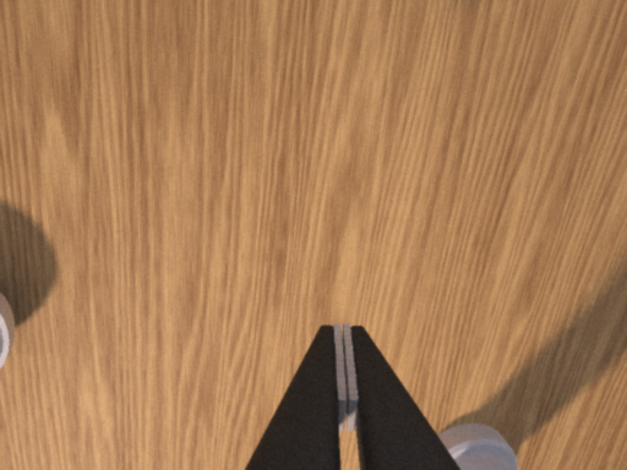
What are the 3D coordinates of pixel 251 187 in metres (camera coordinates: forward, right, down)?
(0.249, -0.040, -0.030)

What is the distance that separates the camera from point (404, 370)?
0.314 meters

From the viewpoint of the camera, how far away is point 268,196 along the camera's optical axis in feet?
0.829

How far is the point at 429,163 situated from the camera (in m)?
0.262

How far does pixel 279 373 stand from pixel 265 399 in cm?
2.6

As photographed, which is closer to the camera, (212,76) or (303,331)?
(212,76)

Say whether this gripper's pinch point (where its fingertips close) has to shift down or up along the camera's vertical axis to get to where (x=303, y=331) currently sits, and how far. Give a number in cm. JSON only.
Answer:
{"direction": "down", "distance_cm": 3.6}

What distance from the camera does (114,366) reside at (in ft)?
0.901

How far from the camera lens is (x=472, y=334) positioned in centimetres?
31.3

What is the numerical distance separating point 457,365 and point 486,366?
27mm

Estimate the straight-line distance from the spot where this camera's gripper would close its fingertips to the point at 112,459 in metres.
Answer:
0.271

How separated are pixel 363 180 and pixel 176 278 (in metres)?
0.142

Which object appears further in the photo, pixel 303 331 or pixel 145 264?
pixel 303 331

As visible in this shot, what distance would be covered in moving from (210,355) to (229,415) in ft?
0.188

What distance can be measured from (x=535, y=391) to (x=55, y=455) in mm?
396

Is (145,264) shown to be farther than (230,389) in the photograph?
No

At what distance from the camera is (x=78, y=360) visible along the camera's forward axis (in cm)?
26.9

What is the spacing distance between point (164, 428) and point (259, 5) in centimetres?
30.2

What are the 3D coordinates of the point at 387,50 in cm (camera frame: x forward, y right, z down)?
(23.5, 4.5, -11.2)

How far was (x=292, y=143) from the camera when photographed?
0.244 m

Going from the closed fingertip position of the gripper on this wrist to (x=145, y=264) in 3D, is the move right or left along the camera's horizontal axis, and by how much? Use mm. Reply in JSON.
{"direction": "left", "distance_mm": 121}

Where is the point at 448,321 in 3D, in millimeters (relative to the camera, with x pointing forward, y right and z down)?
(305, 107, 68)

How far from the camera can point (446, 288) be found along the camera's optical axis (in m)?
0.295

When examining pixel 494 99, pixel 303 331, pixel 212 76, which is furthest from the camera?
pixel 303 331

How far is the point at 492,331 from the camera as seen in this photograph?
31.5cm

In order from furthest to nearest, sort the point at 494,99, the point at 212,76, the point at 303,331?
the point at 303,331 > the point at 494,99 > the point at 212,76

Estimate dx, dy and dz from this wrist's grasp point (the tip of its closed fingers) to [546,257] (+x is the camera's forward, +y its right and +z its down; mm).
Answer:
(165, 172, -19)
